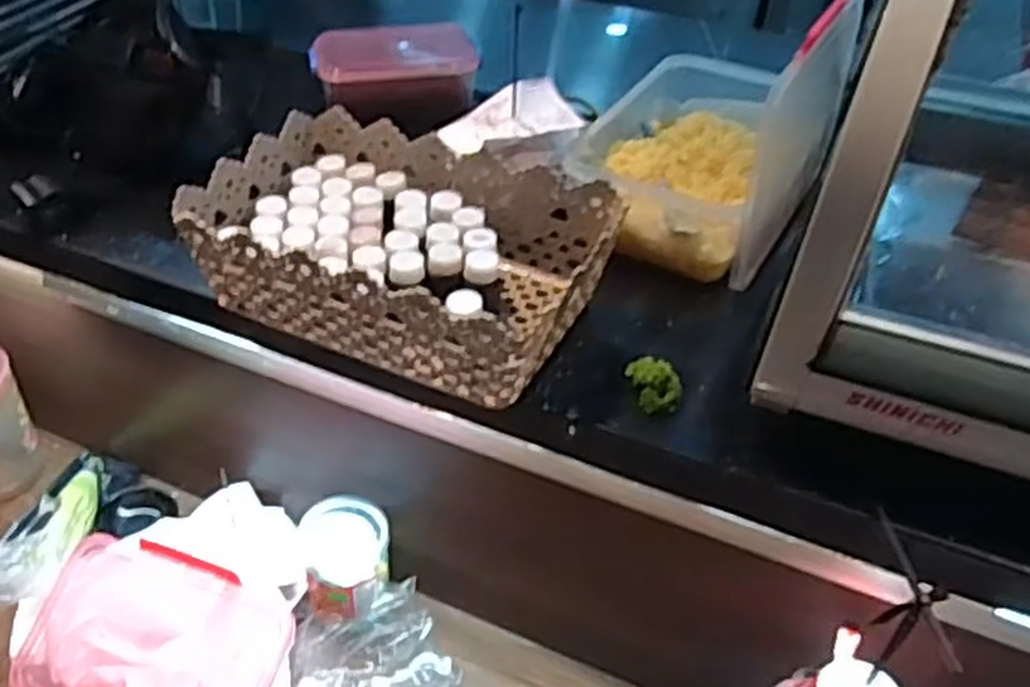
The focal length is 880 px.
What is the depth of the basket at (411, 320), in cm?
67.8
